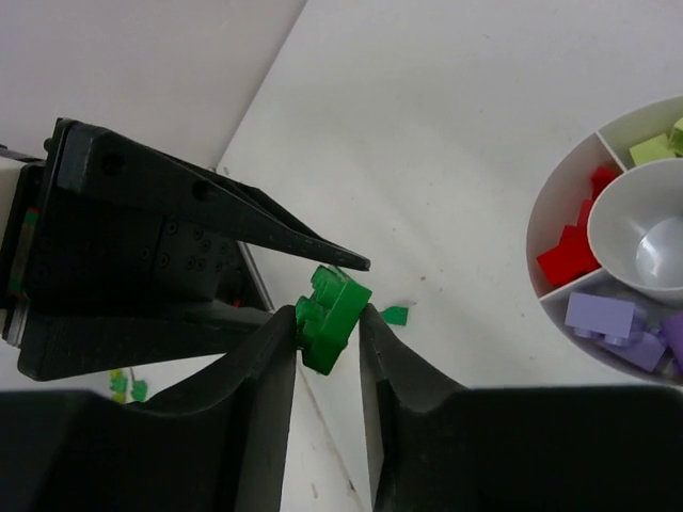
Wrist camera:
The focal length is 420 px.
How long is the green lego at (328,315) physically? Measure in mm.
33
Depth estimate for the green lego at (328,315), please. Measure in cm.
13.7
